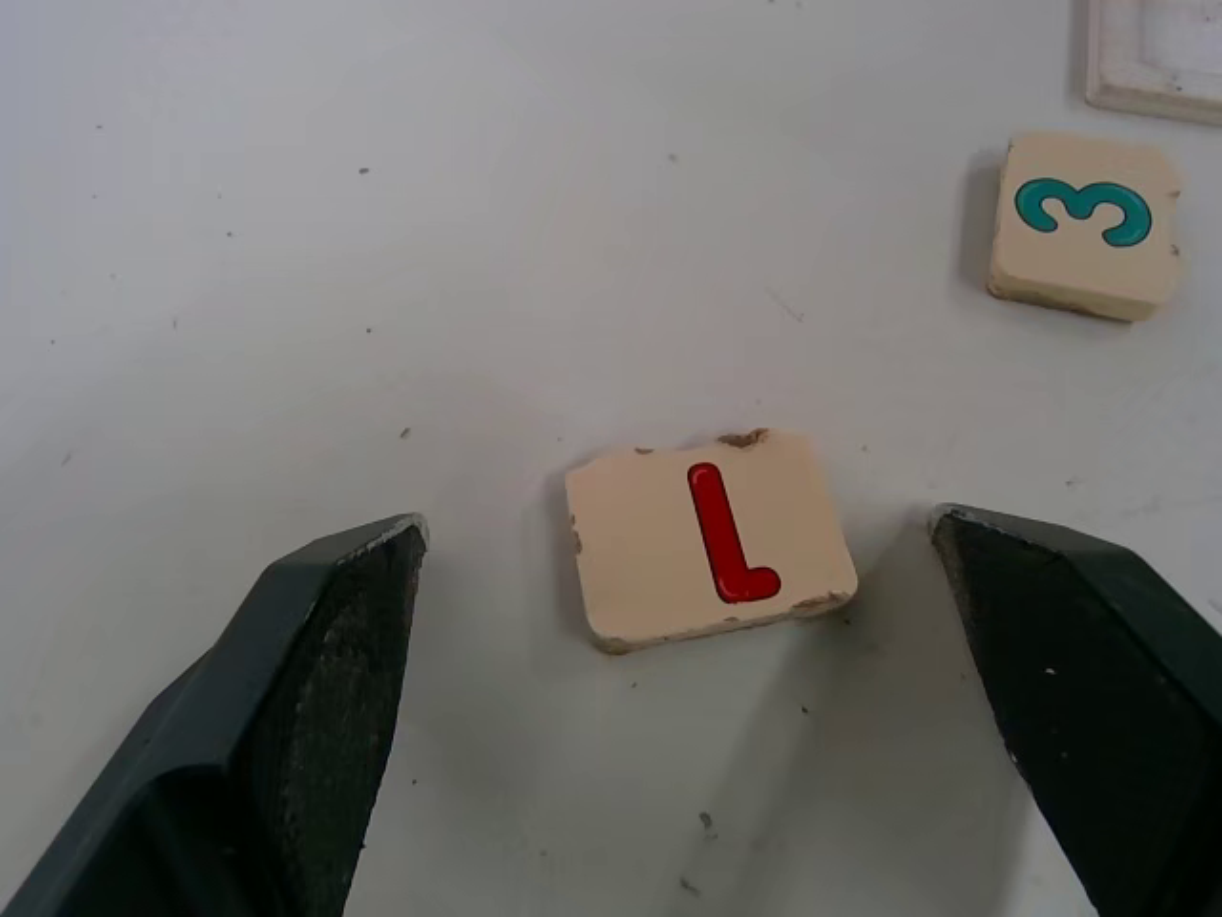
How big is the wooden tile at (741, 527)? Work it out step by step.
True size ≈ 3.5 cm
Edge pixels: (576, 560), (833, 510)
Apparent size = √((833 - 576)² + (560 - 510)²) = 262 px
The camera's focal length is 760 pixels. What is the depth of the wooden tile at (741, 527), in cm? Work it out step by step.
Distance = focal length × true size / apparent size = 760 × 3.5 / 262 = 10.2 cm
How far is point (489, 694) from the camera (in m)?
0.094
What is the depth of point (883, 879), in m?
0.083
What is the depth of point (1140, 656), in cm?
6.2
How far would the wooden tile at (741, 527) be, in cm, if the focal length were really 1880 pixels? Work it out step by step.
Distance = focal length × true size / apparent size = 1880 × 3.5 / 262 = 25.1 cm
